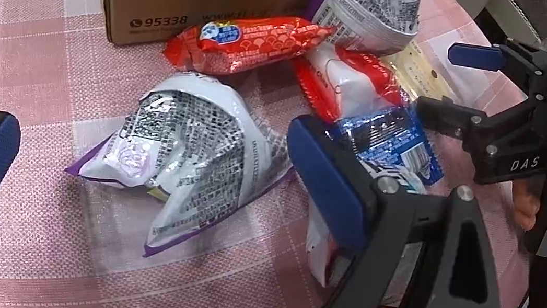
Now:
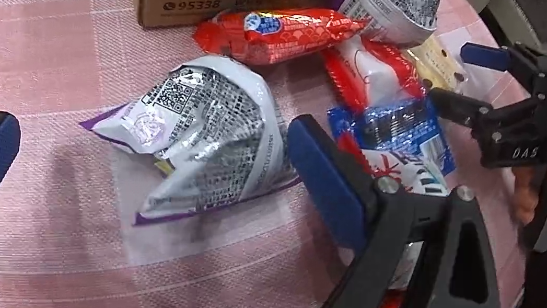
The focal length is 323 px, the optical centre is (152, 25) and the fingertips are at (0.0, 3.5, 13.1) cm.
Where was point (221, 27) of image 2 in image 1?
[182, 40]
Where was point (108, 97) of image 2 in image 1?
[79, 112]
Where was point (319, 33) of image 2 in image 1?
[282, 40]
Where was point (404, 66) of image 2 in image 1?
[382, 74]
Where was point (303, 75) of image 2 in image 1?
[274, 86]
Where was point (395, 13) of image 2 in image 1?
[369, 19]
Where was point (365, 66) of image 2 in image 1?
[337, 75]
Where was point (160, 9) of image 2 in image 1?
[127, 26]
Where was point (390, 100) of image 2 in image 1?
[367, 109]
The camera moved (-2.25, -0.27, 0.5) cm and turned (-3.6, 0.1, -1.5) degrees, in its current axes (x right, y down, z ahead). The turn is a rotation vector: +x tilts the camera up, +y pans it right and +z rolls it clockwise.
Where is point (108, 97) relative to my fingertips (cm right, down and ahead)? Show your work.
Match in image 1: (79, 112)
Lens distortion: too large to triangulate
Depth by eye ≈ 20.4 cm
Right of the camera = (x - centre x) * depth / focal length = (108 - 152) * 20.4 / 323 = -2.8 cm
Down from the camera = (y - centre y) * depth / focal length = (97 - 25) * 20.4 / 323 = 4.5 cm
Offset = (right, down, depth) - fingertips = (-2.8, 4.5, 20.4) - (0.0, 3.5, 13.1) = (-2.8, 1.0, 7.3) cm
Between the fingers? no
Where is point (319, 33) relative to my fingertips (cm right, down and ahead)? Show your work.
Match in image 1: (282, 40)
Lens distortion: too large to triangulate
Depth by eye ≈ 17.6 cm
Right of the camera ≈ 10.1 cm
Down from the camera ≈ 0.5 cm
Offset = (right, down, depth) - fingertips = (10.1, 0.5, 17.6) - (0.0, 3.5, 13.1) = (10.1, -3.0, 4.5) cm
Between the fingers? no
